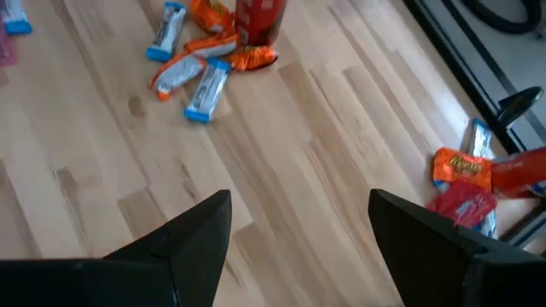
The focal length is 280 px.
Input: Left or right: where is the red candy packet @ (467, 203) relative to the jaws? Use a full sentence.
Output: To bring the tool in line with the red candy packet @ (467, 203), nudge it right.
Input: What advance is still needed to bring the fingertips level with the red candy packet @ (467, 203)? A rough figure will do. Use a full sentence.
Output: Projected onto the approach axis, the distance from the fingertips to the red candy packet @ (467, 203) comes to 25 centimetres.
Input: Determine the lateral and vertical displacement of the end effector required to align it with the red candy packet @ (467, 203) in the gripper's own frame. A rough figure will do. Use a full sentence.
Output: Aligning the claw with the red candy packet @ (467, 203) in the gripper's own frame takes 26 centimetres to the right and 15 centimetres down.
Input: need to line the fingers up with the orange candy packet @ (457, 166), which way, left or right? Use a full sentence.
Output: The lateral correction needed for the orange candy packet @ (457, 166) is to the right.
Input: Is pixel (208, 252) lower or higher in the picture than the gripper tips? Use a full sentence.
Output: In the picture, pixel (208, 252) appears lower than the gripper tips.
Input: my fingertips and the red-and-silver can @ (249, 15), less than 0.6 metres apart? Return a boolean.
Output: true
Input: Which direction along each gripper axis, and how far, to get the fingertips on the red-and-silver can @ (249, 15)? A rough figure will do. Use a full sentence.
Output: The hand-frame displacement from the fingertips to the red-and-silver can @ (249, 15) is 5 centimetres to the left, 10 centimetres up and 28 centimetres forward.
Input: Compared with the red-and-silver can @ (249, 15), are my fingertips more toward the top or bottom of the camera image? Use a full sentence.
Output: The fingertips are nearer the bottom of the camera image than the red-and-silver can @ (249, 15).
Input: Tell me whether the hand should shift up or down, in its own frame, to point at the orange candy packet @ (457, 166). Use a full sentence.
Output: In the tool frame, the vertical direction toward the orange candy packet @ (457, 166) is down.
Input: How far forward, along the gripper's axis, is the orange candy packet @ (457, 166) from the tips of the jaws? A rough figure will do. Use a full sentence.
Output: Ignoring sideways offset, the orange candy packet @ (457, 166) is ahead of the fingertips along the approach axis by 28 centimetres.
